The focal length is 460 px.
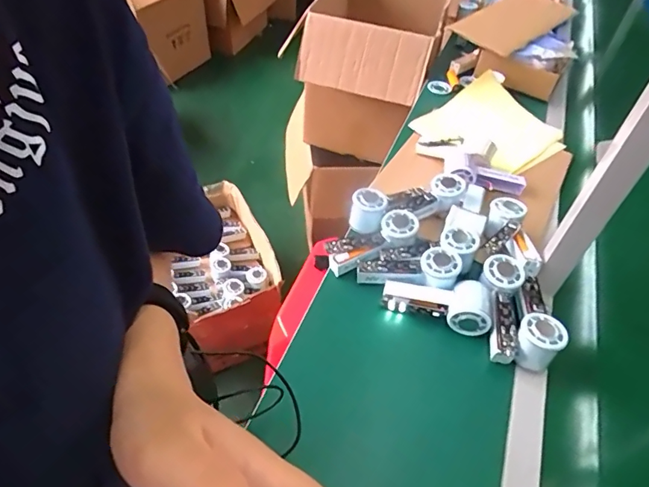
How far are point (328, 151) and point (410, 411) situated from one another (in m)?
0.98

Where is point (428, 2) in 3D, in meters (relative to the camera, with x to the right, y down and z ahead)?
(0.302, -0.697, 1.321)

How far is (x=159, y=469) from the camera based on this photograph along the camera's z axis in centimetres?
17.6

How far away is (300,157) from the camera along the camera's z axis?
1.48 meters

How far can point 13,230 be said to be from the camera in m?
0.20

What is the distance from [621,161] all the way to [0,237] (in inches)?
26.86

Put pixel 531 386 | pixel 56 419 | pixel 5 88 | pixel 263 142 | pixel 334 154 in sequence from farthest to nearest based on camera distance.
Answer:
pixel 263 142 > pixel 334 154 > pixel 531 386 > pixel 56 419 > pixel 5 88

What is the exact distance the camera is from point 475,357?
0.63 metres

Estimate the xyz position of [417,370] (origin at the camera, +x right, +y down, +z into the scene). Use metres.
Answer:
(0.133, 0.182, 0.653)

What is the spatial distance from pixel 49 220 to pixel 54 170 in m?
0.02

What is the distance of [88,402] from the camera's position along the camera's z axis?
0.23 meters

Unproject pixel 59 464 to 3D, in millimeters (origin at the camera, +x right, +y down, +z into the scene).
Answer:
(-122, 102, 211)

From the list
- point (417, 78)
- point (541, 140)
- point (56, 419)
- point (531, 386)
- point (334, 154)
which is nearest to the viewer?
point (56, 419)

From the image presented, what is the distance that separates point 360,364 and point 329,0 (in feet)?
4.28

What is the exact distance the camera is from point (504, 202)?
0.75m

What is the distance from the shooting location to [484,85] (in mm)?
1095

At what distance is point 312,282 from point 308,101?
0.65 m

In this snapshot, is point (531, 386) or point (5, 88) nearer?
point (5, 88)

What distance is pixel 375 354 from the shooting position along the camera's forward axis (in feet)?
2.22

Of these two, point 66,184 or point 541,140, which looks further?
point 541,140

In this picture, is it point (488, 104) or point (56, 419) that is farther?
point (488, 104)

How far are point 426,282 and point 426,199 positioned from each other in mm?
169

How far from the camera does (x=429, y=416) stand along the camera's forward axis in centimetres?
62.8
